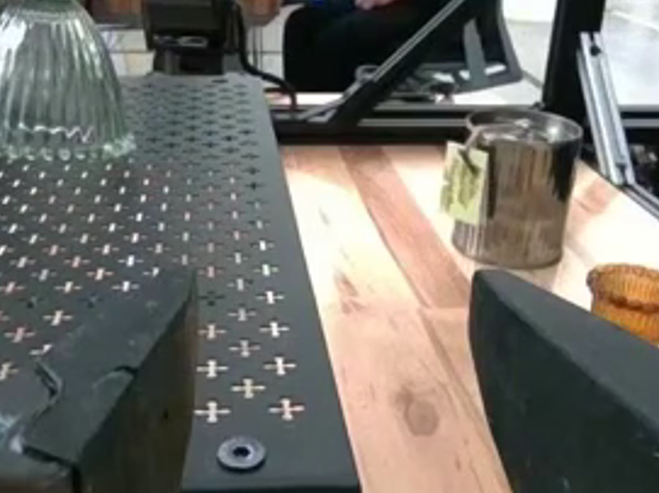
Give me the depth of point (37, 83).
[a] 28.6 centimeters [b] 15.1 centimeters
a

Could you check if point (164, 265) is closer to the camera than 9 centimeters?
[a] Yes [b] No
b

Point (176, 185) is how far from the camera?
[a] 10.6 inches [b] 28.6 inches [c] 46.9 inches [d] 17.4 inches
a

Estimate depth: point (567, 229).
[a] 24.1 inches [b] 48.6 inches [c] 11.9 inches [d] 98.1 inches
a

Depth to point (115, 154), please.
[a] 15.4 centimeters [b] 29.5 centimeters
b

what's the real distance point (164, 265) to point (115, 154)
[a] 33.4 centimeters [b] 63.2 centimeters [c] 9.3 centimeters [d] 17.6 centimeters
c

